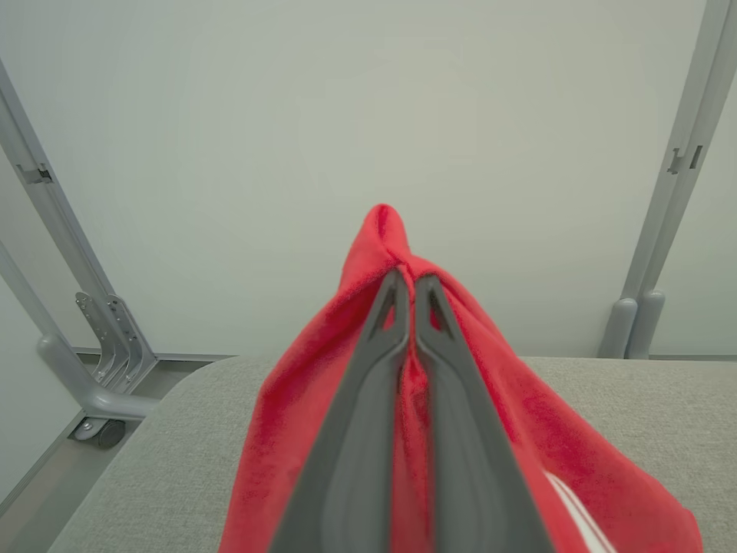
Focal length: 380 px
i need the depth for the spot at 418,124
In cm, please.

50.3cm.

i need the depth for the spot at 502,286
In cm, please.

62.8cm.

i need the depth for the spot at 216,259
In cm, please.

67.8cm.

i need the depth for the spot at 183,190
In cm, please.

61.0cm.

i need the depth for the spot at 523,318
In cm, please.

66.0cm.

i need the depth for the spot at 63,319
In cm, please.

70.0cm.

Give me the range from the camera to the spot at 671,308. In cm, please.

62.2cm.

